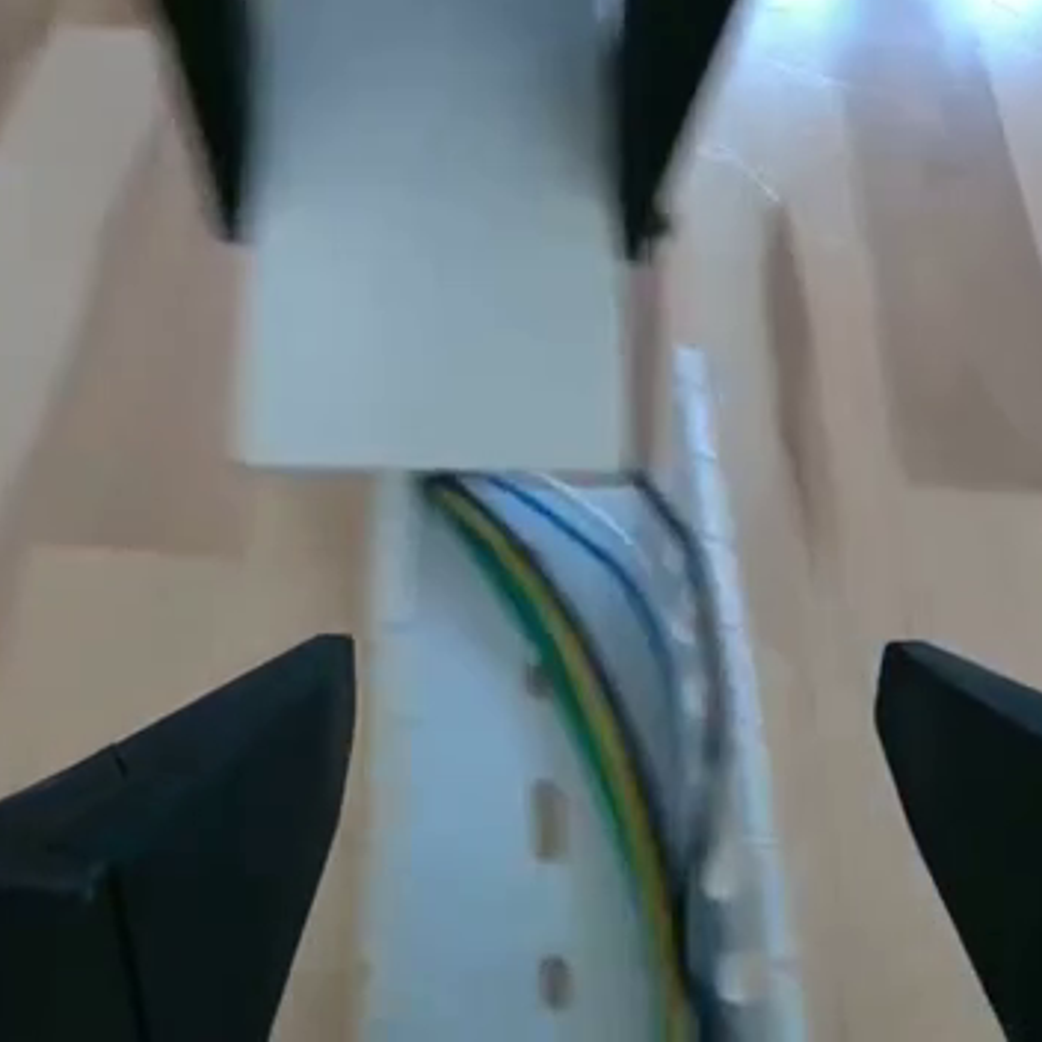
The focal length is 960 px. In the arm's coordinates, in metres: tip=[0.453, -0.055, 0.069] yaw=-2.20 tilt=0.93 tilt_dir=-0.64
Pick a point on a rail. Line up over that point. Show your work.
Rail: at (469, 836)
Going straight down, the gripper lands at: (590, 852)
Error right in the image ≈ -0.022 m
Error up in the image ≈ 0.003 m
Image right, in the arm's axes = (cos(yaw), sin(yaw)) = (cos(-2.20), sin(-2.20)) = (-0.589, -0.808)
Image up, in the arm's axes = (-sin(yaw), cos(yaw)) = (0.808, -0.589)
Move = error right × image right + error up × image up = -0.022 × (-0.589, -0.808) + 0.003 × (0.808, -0.589) = (0.015, 0.016) m
Target = tip + move = (0.453, -0.055) + (0.015, 0.016) = (0.468, -0.039) m
Length of the move = √(0.015² + 0.016²) = 0.022 m
Already lined up (within 0.02 m)? 0.022 ≥ 0.02, so no
